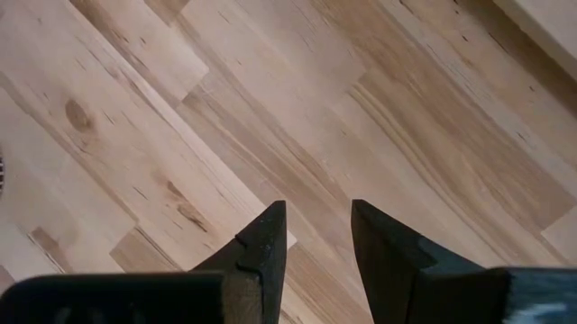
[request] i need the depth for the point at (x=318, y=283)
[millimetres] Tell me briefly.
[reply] The z-distance from the camera to the point at (x=318, y=283) is 231 millimetres.
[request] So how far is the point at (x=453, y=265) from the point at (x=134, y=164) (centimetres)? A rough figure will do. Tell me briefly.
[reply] A string stretched from the point at (x=453, y=265) to the point at (x=134, y=164) would measure 25 centimetres.
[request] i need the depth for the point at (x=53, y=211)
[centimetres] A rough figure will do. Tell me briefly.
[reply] The distance between the lens and the point at (x=53, y=211) is 26 centimetres.
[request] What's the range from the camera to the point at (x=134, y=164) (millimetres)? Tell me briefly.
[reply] The range from the camera to the point at (x=134, y=164) is 243 millimetres.
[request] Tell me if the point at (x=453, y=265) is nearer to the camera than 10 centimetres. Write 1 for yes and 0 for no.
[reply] 1
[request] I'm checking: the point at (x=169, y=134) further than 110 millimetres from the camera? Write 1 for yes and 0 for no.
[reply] 1
